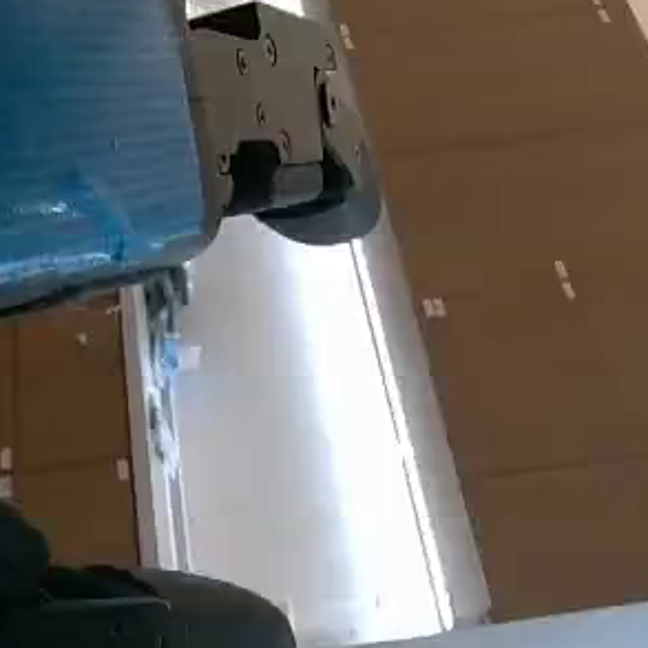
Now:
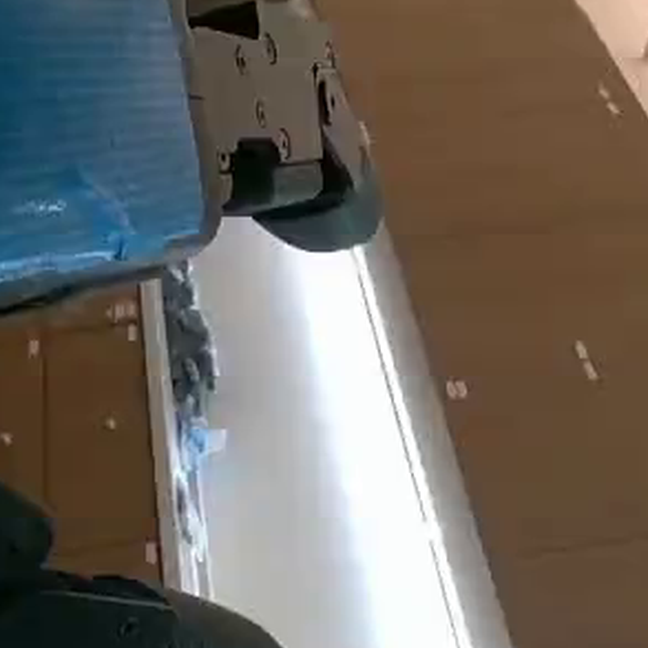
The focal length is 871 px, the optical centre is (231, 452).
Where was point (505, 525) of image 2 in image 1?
[479, 445]
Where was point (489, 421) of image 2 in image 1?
[467, 340]
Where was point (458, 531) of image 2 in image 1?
[433, 451]
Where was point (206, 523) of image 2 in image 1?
[179, 439]
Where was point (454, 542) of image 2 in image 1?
[427, 462]
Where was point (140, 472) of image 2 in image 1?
[113, 388]
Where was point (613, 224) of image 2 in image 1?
[600, 139]
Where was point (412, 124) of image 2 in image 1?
[397, 29]
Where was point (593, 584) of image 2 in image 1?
[564, 505]
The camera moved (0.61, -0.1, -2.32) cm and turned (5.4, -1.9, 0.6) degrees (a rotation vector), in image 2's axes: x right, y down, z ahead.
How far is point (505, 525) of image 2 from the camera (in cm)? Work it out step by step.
In image 1: (479, 445)
Lens distortion: small
With the camera's turn undone = (479, 445) rotated by (-5.4, 1.9, -0.6) degrees = (512, 525)
Disparity in x = 512 − 505 = 7 px, too small to triangulate
Depth by eye ≈ 184.1 cm
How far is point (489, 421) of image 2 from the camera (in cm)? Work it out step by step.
In image 1: (467, 340)
Lens distortion: small
With the camera's turn undone = (467, 340) rotated by (-5.4, 1.9, -0.6) degrees = (496, 419)
Disparity in x = 496 − 489 = 7 px, too small to triangulate
Depth by eye ≈ 197.2 cm
